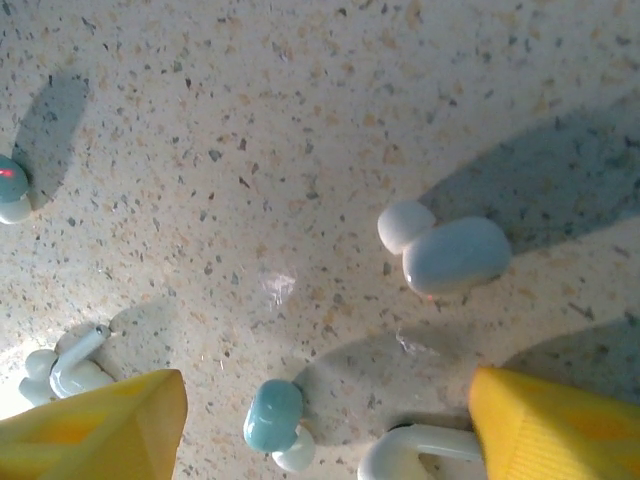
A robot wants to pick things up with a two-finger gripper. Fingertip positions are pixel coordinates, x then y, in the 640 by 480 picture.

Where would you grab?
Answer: [[418, 330], [467, 158]]

